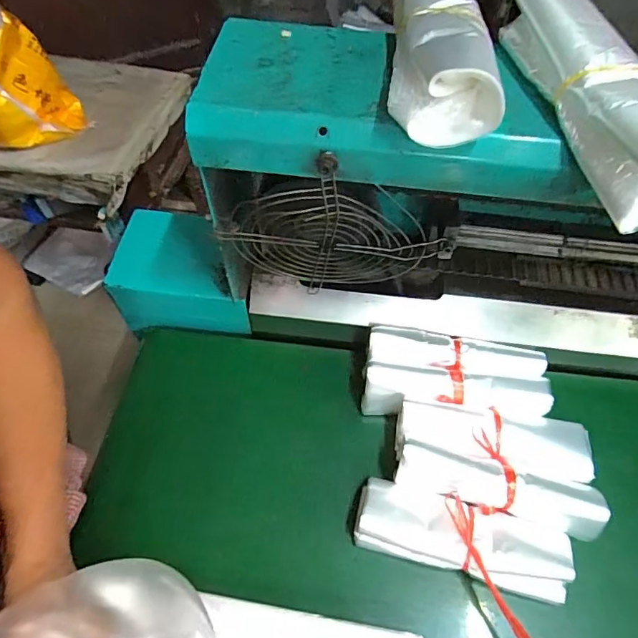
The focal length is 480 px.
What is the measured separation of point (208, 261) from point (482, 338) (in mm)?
341

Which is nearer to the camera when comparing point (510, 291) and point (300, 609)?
point (300, 609)

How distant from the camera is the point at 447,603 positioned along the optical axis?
467 millimetres

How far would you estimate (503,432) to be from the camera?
0.52m

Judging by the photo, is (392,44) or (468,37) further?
(392,44)

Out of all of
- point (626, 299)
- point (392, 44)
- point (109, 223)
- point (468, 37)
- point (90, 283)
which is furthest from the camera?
point (90, 283)

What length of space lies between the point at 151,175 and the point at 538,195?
85.8 centimetres

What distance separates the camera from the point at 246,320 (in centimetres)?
58.9

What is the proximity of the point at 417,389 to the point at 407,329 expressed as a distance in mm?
73

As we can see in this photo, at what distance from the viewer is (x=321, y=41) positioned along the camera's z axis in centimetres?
38.1

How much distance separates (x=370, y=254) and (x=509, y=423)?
245 millimetres

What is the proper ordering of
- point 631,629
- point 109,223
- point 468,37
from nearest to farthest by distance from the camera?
point 468,37 → point 631,629 → point 109,223

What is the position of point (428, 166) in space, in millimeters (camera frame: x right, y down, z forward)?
(80, -112, 340)

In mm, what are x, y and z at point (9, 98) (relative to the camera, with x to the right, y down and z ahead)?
(-566, -406, 877)

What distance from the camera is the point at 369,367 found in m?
0.54

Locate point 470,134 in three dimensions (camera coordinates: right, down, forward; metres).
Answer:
(0.102, -0.123, 0.308)

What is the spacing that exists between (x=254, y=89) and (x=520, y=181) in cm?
21.0

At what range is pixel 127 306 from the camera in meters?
0.60

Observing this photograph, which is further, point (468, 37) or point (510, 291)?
point (510, 291)

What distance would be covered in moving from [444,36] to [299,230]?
18.9 centimetres

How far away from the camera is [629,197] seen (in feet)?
0.94

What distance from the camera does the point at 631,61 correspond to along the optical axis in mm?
307

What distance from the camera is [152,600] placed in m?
0.31
